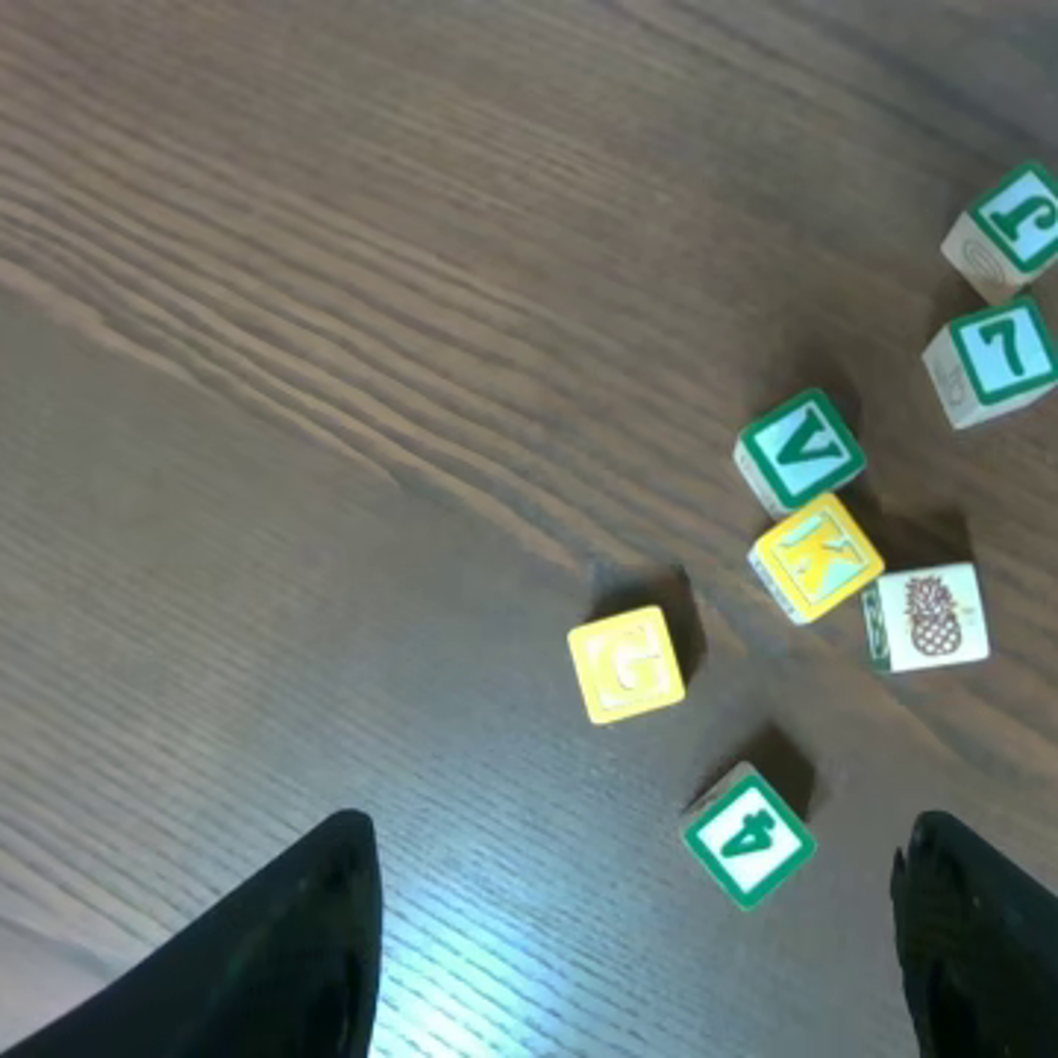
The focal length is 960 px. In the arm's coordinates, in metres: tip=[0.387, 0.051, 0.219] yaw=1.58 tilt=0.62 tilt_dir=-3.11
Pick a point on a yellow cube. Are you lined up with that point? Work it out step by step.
Yellow cube: at (624, 662)
Where the gripper would land if it went straight down: (638, 739)
Offset right in the picture: about -0.005 m
Offset up in the picture: about 0.025 m
Picture right, in the arm's axes = (cos(yaw), sin(yaw)) = (cos(1.58), sin(1.58)) = (-0.009, 1.000)
Picture up, in the arm's axes = (-sin(yaw), cos(yaw)) = (-1.000, -0.009)
Move = offset right * picture right + offset up * picture up = -0.005 * (-0.009, 1.000) + 0.025 * (-1.000, -0.009) = (-0.025, -0.005) m
Target = tip + move = (0.387, 0.051) + (-0.025, -0.005) = (0.362, 0.046) m
Distance to move = sqrt((-0.025)^2 + (-0.005)^2) = 0.025 m
Lined up (within 0.02 m)? 0.025 >= 0.02, so no
